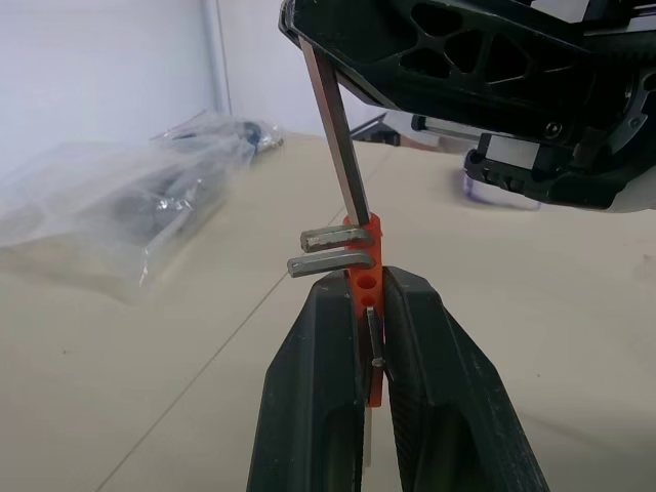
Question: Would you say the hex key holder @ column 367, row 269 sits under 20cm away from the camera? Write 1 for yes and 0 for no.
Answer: 1

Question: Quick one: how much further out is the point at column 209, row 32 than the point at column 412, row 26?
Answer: Approximately 94.3cm

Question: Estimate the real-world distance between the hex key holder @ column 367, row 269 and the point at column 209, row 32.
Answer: Approximately 112.4cm

